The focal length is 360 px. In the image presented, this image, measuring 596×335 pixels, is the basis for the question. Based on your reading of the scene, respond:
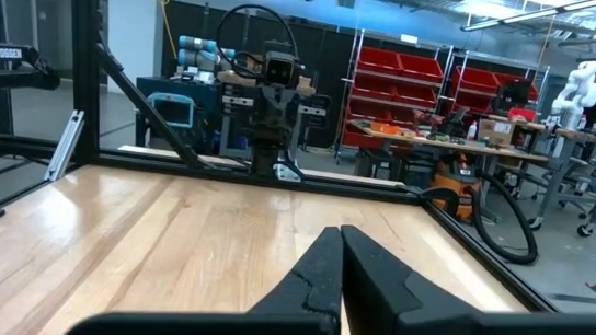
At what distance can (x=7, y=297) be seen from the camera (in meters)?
0.330

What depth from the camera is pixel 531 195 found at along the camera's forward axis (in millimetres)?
3905

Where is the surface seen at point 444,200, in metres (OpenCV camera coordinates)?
(0.342, 0.078, 0.818)

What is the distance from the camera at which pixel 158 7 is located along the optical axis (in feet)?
15.480

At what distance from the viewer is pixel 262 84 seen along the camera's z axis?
59.5 cm

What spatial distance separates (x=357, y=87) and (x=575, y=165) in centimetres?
244.4

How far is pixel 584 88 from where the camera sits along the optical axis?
293.6 cm

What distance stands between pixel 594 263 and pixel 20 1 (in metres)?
6.749

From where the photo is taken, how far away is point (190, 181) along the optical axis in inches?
28.59

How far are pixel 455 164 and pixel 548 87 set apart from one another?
9.882 ft

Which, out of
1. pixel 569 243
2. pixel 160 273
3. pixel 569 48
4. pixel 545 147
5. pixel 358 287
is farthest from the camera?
pixel 569 48

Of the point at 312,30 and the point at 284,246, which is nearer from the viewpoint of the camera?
the point at 284,246

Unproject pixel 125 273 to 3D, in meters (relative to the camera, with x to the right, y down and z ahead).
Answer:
(-0.195, 0.119, 0.395)

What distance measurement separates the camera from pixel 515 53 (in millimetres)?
5073

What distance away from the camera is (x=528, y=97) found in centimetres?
392.6

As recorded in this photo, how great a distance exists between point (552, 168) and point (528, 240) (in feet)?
3.315

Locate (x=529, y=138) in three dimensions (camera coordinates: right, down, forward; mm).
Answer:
(2318, -290, 3493)

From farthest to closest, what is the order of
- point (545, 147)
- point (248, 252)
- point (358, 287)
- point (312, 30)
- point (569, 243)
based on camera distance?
point (312, 30) → point (545, 147) → point (569, 243) → point (248, 252) → point (358, 287)

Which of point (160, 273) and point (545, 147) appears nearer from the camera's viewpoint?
point (160, 273)

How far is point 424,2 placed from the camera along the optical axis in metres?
5.021

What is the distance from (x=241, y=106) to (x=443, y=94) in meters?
4.387

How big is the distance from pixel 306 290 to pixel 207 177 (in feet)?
2.329

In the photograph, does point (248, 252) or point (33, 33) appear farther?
point (33, 33)
